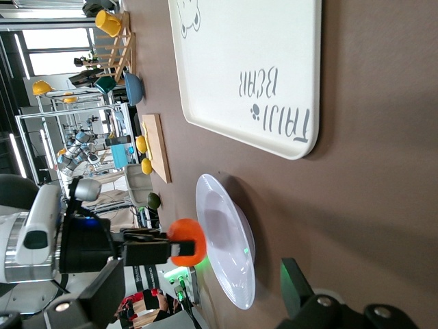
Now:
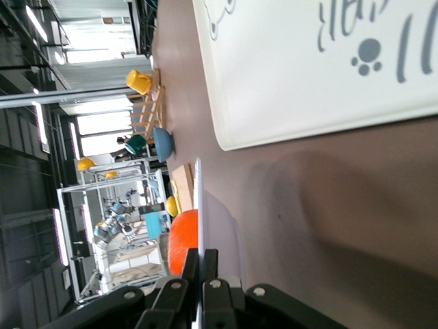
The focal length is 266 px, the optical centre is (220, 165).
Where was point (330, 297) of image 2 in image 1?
hidden
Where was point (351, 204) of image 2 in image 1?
[248, 174]
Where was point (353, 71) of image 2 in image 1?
[250, 114]
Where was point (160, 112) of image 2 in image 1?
[130, 56]
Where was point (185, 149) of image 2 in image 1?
[155, 100]
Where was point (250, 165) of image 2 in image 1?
[205, 136]
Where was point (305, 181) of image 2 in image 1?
[231, 156]
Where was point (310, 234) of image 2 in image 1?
[232, 184]
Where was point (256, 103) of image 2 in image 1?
[209, 101]
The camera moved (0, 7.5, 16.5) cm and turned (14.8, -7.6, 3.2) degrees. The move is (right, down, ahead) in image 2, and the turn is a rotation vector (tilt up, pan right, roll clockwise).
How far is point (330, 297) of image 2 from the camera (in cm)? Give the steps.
Match in image 1: hidden, so can't triangulate
Depth ≈ 22.1 cm
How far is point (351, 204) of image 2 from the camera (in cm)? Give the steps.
Match in image 1: (248, 174)
Lens distortion: small
Corrected for the turn = (248, 174) rotated by (-14.8, 7.6, -3.2) degrees = (289, 243)
Shift in x = 289 - 351 = -62 px
Pixels from centre = 289 - 220 = 69 px
Depth = (focal length × move right - pixels from centre × move ahead) / shift = (266 × 0 - 69 × 16.5) / (-62) = (0 - 1138.5) / (-62) = -1138.5 / (-62) = 18.4 cm
